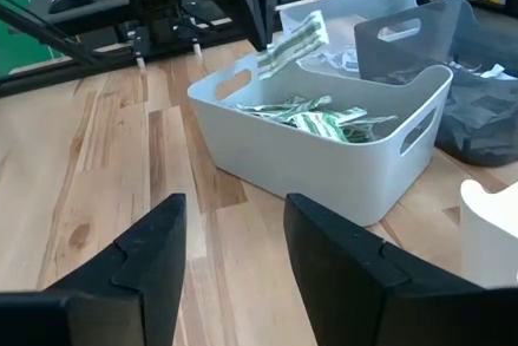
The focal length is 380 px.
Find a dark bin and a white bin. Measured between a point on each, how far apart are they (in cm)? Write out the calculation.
Dark bin: pixel (507, 119), depth ≈ 31.0 cm
White bin: pixel (355, 177), depth ≈ 26.1 cm
Difference in the image plane ≈ 15.1 cm
Depth difference = 31.0 − 26.1 = 4.9 cm
Straight-line distance = √(difference in the image plane² + depth difference²) = √(15.1² + 4.9²) = 15.9 cm
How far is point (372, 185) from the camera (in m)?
0.265
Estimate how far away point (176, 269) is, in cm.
8.8
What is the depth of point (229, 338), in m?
0.235
